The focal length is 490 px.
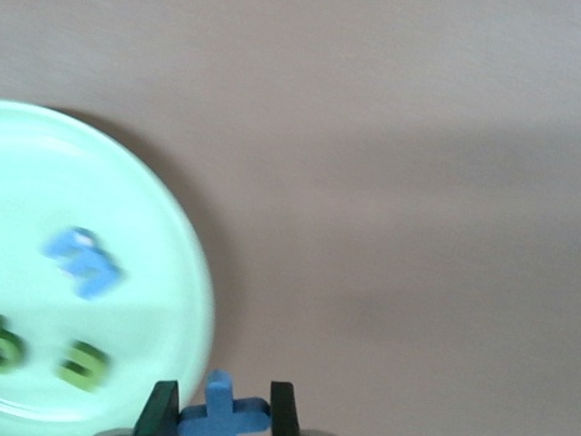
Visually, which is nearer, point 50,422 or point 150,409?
point 150,409

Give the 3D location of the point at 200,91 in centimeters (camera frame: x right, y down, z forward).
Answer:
(-4.5, -6.3, 24.4)

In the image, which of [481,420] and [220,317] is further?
[481,420]

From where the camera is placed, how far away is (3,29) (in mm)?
233

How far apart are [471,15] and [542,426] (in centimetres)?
23.7

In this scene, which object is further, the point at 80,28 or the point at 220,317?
the point at 220,317

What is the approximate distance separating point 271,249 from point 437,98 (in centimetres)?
11.4

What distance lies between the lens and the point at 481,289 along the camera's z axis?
273mm

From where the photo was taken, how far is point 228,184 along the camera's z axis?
0.831 feet

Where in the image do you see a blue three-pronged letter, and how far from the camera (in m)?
(83, 261), 0.247 m

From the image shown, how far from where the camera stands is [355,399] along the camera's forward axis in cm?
28.4

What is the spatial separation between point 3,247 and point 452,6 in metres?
0.261

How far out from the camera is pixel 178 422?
0.149 metres

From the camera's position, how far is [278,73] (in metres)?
0.244

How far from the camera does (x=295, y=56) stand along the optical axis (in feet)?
0.796

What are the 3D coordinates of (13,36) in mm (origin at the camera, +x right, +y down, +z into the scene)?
(-138, -90, 234)

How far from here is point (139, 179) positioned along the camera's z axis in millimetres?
232

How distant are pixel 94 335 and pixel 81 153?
10.2 centimetres
